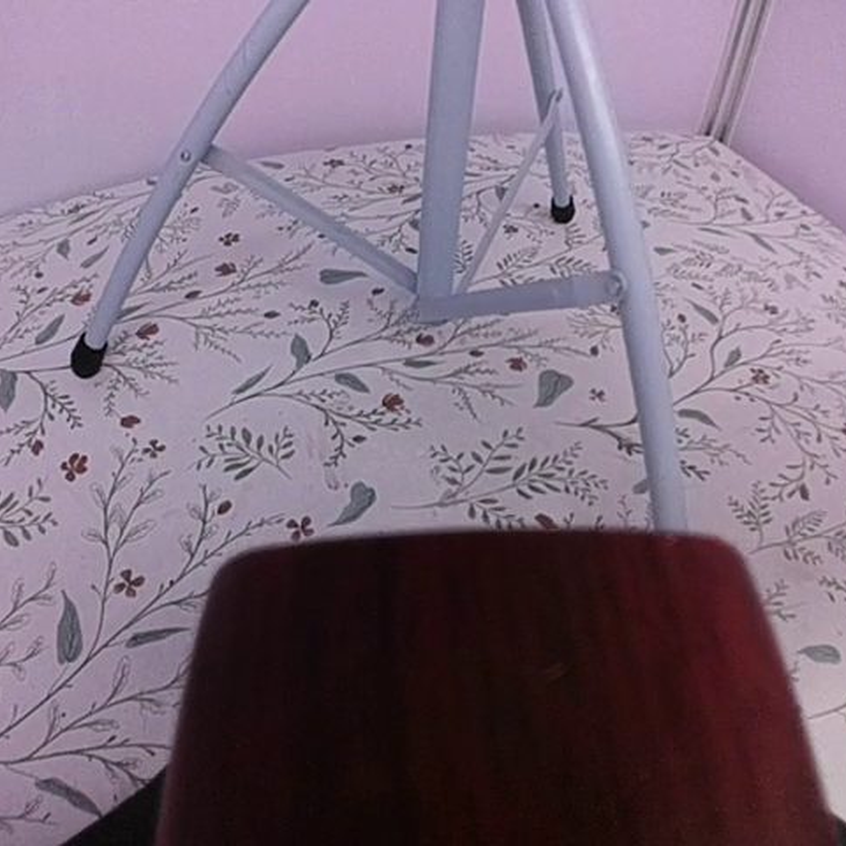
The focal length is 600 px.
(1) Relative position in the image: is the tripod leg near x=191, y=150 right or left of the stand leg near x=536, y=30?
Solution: left
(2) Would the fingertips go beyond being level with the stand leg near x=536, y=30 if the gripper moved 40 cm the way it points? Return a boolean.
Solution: True
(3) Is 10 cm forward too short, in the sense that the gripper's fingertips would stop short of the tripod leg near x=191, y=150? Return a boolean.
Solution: True
